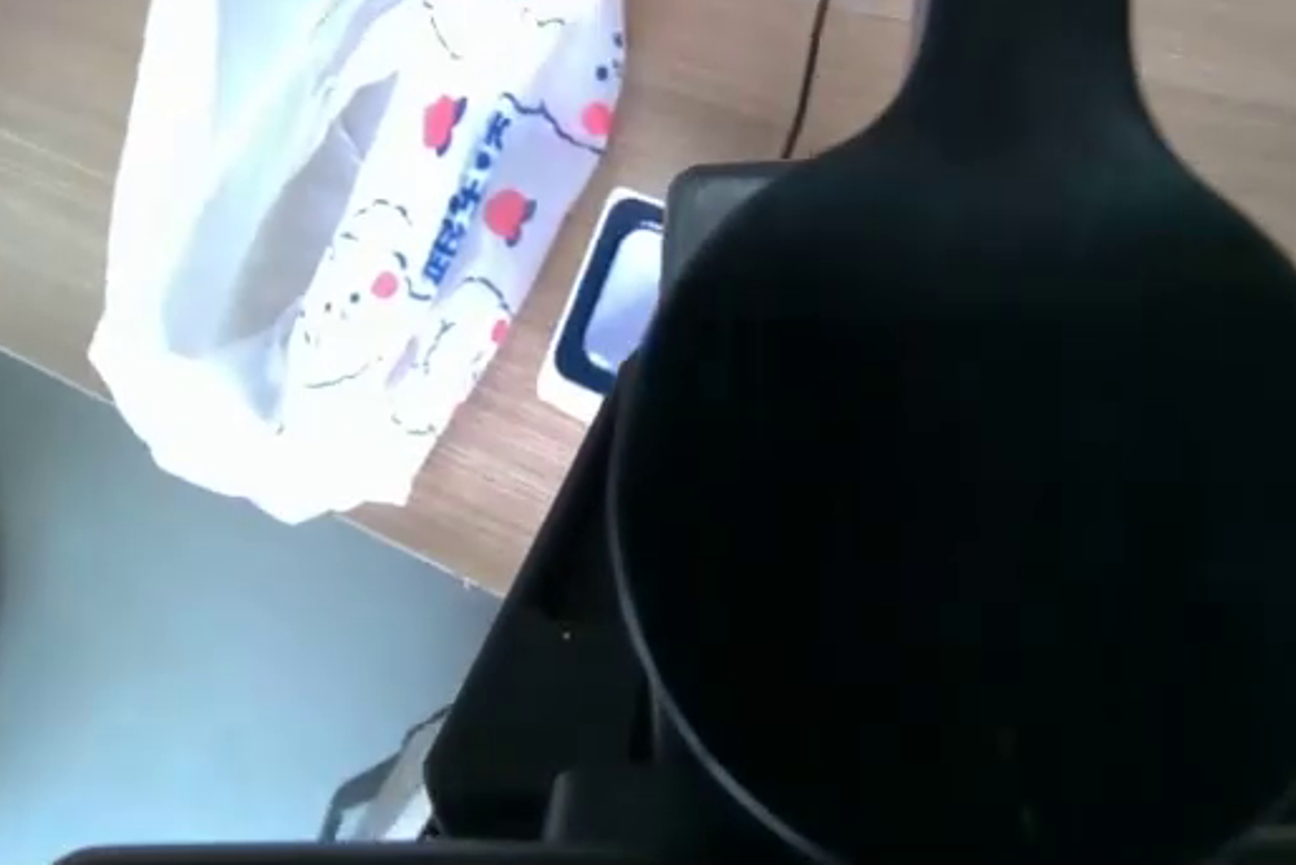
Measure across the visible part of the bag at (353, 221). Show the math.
True size ≈ 22.4 cm
Edge pixels: (120, 175), (540, 258)
Apparent size = √((540 - 120)² + (258 - 175)²) = 428 px
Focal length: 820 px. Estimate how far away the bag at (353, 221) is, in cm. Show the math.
Distance = focal length · true size / apparent size = 820 · 22.4 / 428 = 42.9 cm
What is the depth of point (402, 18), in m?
0.49
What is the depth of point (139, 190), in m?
0.43
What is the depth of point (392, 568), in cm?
123.7
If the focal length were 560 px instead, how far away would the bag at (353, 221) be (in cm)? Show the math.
Distance = focal length · true size / apparent size = 560 · 22.4 / 428 = 29.3 cm
